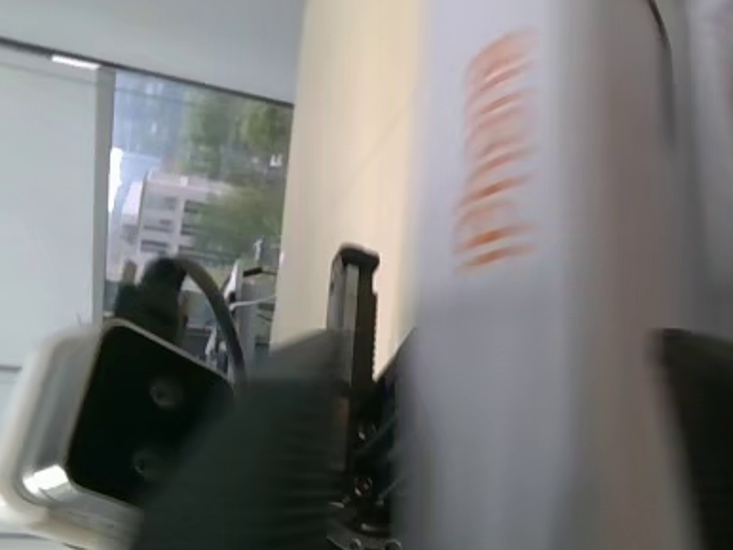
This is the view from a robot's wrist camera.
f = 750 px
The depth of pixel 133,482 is 172 mm.
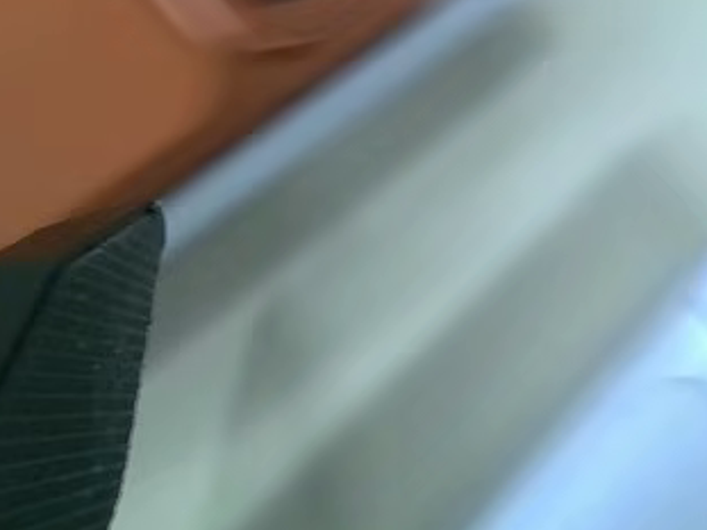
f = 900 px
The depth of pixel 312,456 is 146 mm.
